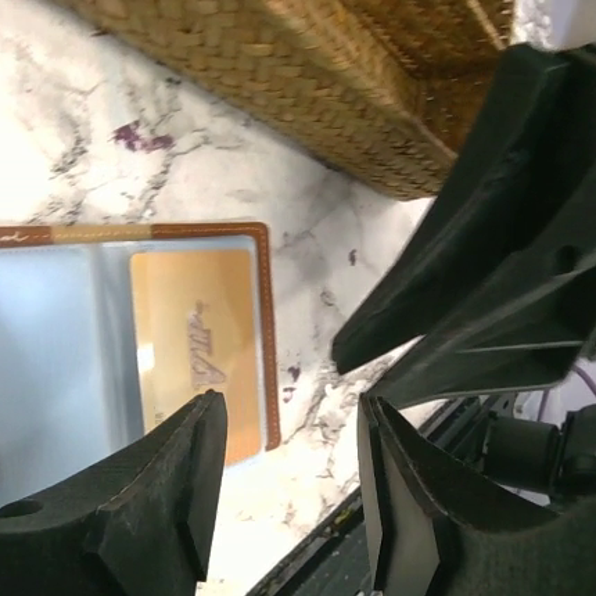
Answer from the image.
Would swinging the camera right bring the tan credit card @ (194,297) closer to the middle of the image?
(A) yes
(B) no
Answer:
B
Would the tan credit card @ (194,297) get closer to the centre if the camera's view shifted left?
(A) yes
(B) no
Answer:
A
